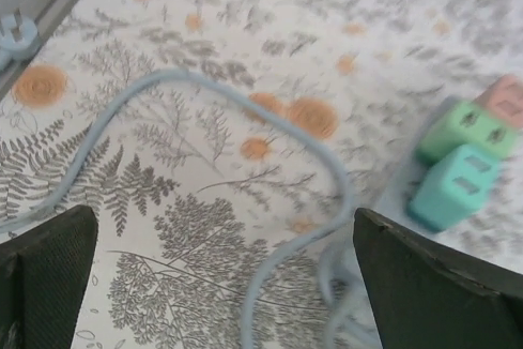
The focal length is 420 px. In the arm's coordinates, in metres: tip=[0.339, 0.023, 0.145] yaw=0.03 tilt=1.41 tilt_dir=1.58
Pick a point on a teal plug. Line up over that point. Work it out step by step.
Teal plug: pixel (455, 188)
Where the gripper would land: (201, 301)
Gap right in the picture ≈ 0.138 m
Gap up in the picture ≈ 0.049 m
Picture right, in the arm's axes = (cos(yaw), sin(yaw)) = (cos(0.03), sin(0.03)) = (1.000, 0.030)
Picture up, in the arm's axes = (-sin(yaw), cos(yaw)) = (-0.030, 1.000)
Move = gap right · picture right + gap up · picture up = 0.138 · (1.000, 0.030) + 0.049 · (-0.030, 1.000) = (0.137, 0.053) m
New position = tip + move = (0.339, 0.023) + (0.137, 0.053) = (0.476, 0.076) m
Length of the move = √(0.137² + 0.053²) = 0.147 m
Lined up before the move (within 0.02 m)? 0.147 ≥ 0.02, so no
